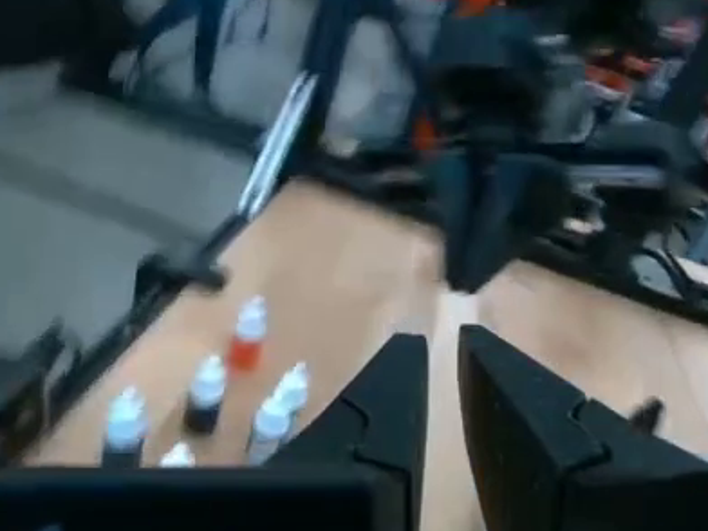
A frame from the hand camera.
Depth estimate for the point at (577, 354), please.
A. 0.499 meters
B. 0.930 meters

A

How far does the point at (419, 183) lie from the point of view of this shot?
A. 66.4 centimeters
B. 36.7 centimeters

B

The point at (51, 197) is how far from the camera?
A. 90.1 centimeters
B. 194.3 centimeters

B

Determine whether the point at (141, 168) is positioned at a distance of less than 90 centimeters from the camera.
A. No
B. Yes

A

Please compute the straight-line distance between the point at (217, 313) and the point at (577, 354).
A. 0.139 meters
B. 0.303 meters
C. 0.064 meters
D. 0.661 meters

B

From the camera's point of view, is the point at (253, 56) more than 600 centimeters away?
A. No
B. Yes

A

